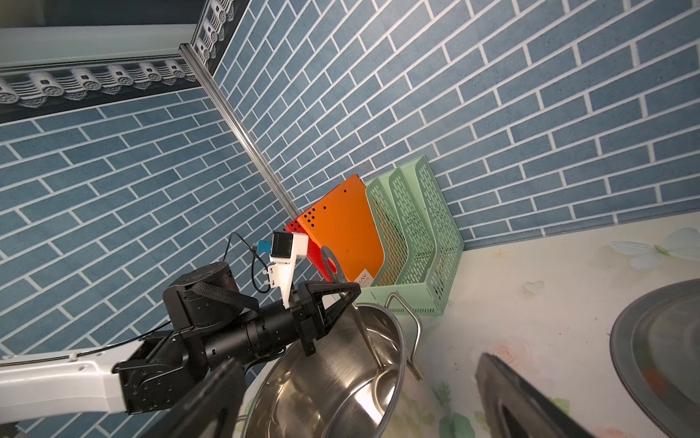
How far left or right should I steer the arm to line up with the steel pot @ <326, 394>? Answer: 2.0 inches left
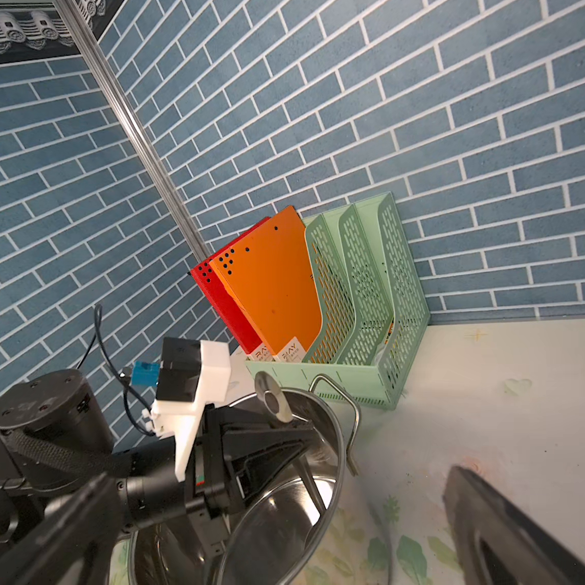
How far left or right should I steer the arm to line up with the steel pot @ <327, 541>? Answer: 1.8 inches right
